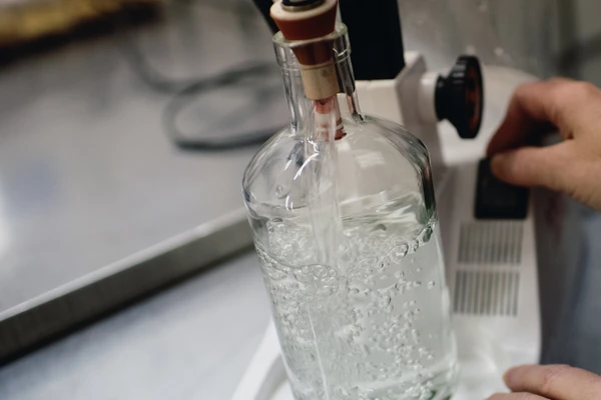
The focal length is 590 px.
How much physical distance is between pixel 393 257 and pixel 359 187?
0.04 meters

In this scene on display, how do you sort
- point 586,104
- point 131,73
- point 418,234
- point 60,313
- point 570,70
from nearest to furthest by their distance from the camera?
point 418,234, point 586,104, point 60,313, point 570,70, point 131,73

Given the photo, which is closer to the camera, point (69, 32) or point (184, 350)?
point (184, 350)

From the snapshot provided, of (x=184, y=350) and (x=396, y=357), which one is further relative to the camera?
(x=184, y=350)

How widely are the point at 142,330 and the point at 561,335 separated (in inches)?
13.3

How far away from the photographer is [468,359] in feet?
1.33

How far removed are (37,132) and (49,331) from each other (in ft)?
1.47

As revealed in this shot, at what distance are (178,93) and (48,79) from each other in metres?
0.32

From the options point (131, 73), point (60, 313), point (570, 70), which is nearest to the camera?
point (60, 313)

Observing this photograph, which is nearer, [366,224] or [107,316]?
[366,224]

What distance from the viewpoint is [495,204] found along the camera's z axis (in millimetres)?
465

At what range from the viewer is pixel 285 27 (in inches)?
10.6

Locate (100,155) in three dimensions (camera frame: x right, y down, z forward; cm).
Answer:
(-26, -6, 77)

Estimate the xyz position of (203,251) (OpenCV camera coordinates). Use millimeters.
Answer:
(-90, 48, 553)

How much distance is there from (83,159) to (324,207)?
0.53m

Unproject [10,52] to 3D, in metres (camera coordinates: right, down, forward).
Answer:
(-0.54, -0.28, 1.11)

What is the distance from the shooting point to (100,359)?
0.49 metres

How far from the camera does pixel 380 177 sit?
33 cm

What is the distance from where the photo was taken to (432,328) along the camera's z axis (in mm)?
364

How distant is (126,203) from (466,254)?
0.38 metres

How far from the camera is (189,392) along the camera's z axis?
1.46 feet

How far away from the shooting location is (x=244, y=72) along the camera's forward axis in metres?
0.91

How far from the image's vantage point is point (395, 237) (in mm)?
344
